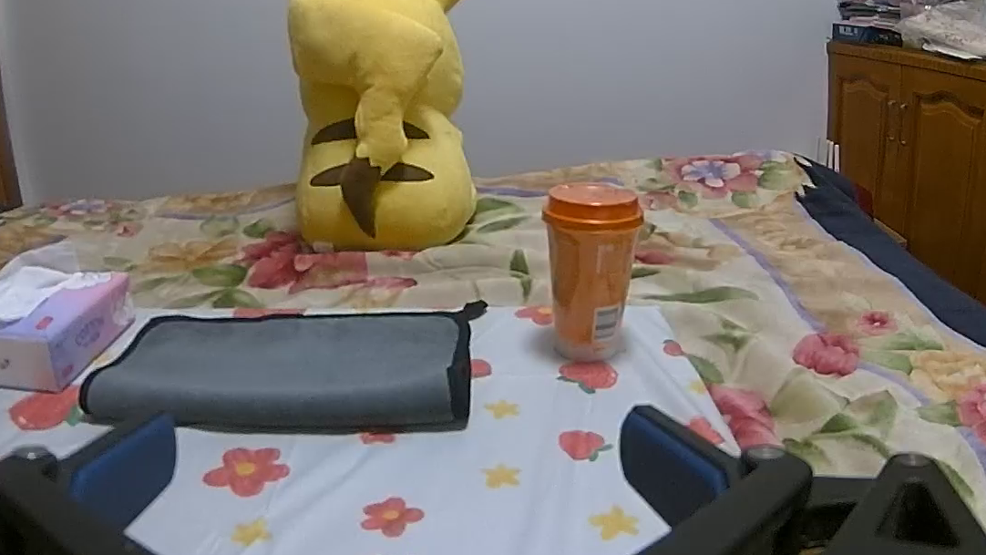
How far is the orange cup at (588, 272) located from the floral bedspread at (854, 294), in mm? 389 mm or so.
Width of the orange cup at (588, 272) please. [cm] Just about 6.7 cm.
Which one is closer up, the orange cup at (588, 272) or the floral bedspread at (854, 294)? It's the orange cup.
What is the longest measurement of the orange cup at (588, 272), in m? I'd put the orange cup at (588, 272) at 0.148 m.
